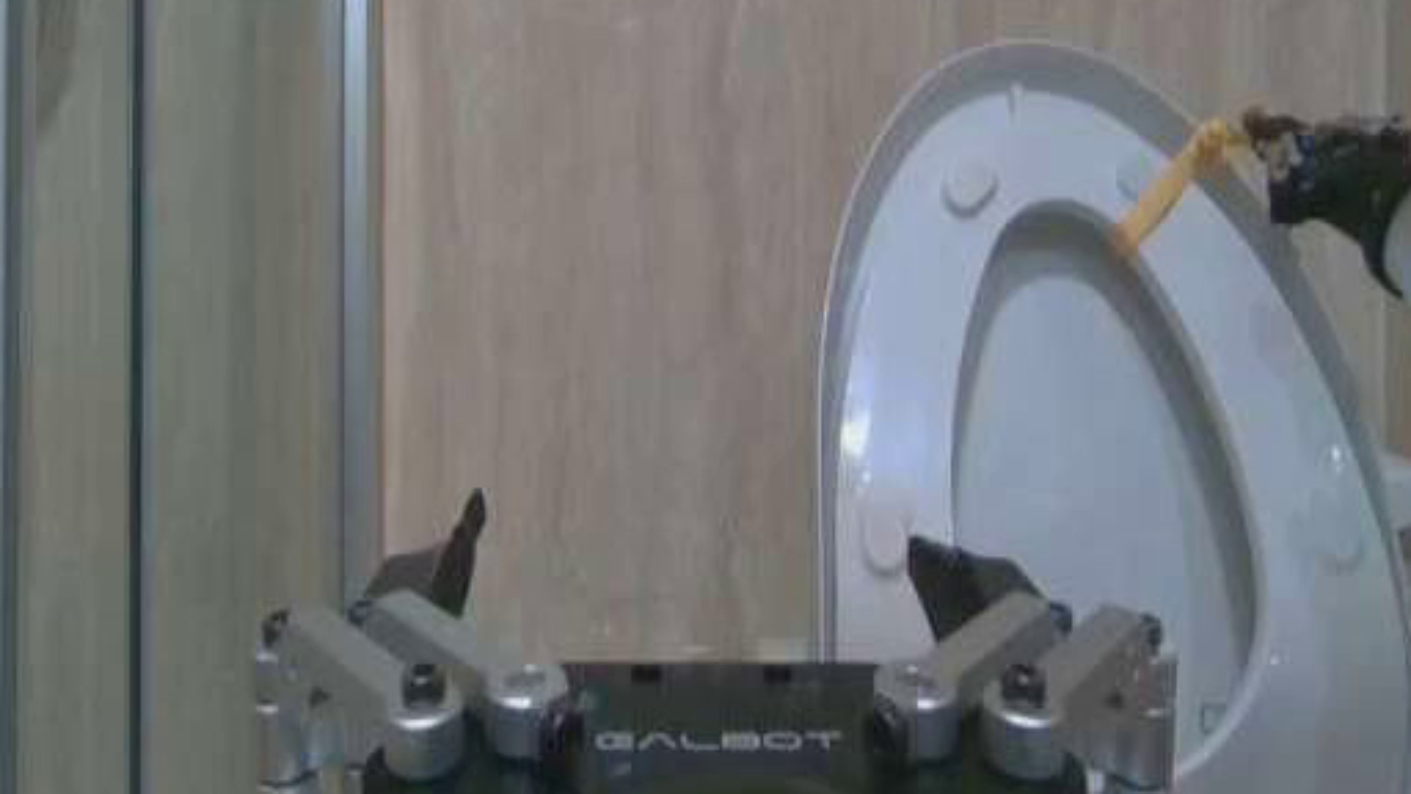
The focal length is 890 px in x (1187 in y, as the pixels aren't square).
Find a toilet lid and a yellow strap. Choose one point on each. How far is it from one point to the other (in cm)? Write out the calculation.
Toilet lid: at (1139, 431), depth ≈ 66.6 cm
Yellow strap: at (1200, 155), depth ≈ 65.6 cm
Offset in the image plane ≈ 16.0 cm
Depth offset = 66.6 - 65.6 = 1.0 cm
Total distance = sqrt(offset in the image plane^2 + depth offset^2) = sqrt(16.0^2 + 1.0^2) = 16.0 cm
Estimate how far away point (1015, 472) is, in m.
0.66
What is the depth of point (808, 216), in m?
0.94
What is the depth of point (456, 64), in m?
0.94
